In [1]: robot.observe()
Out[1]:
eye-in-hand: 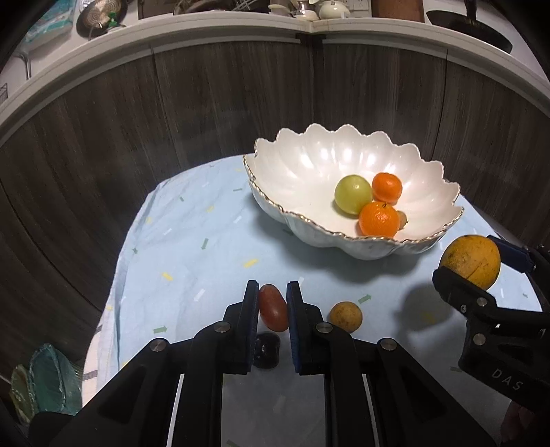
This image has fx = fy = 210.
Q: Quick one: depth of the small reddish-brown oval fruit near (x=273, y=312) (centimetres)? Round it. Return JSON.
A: {"result_cm": 12}
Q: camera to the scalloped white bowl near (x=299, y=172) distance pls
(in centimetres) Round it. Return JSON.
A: {"result_cm": 32}
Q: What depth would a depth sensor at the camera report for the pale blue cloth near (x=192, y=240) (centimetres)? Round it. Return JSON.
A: {"result_cm": 24}
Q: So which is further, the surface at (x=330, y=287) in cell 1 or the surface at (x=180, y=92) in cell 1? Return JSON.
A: {"result": "surface at (x=180, y=92) in cell 1"}
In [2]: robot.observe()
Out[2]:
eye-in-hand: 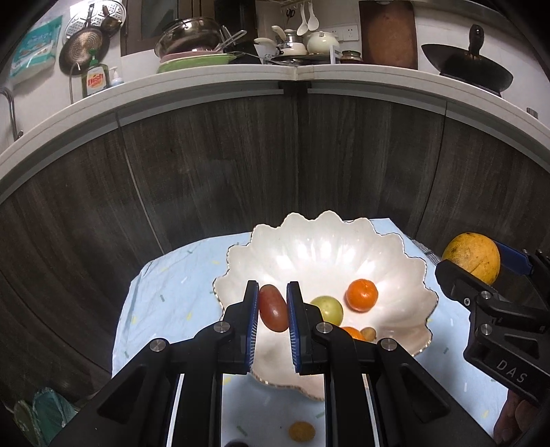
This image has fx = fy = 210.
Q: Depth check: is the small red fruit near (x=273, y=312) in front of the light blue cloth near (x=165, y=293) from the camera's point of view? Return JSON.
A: {"result": true}
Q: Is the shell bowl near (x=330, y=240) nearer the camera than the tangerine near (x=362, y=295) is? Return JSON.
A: {"result": false}
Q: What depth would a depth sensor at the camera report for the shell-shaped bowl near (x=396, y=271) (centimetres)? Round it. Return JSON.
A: {"result_cm": 28}
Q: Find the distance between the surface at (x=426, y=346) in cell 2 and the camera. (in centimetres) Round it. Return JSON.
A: {"result_cm": 15}
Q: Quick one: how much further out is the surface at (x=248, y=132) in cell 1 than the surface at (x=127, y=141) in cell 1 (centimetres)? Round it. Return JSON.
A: {"result_cm": 18}
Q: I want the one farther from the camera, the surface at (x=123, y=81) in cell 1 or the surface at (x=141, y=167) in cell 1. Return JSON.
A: {"result": "surface at (x=141, y=167) in cell 1"}
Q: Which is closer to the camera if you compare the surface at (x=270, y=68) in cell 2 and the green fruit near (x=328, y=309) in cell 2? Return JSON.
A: {"result": "green fruit near (x=328, y=309) in cell 2"}
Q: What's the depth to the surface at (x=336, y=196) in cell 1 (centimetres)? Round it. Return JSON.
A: {"result_cm": 25}
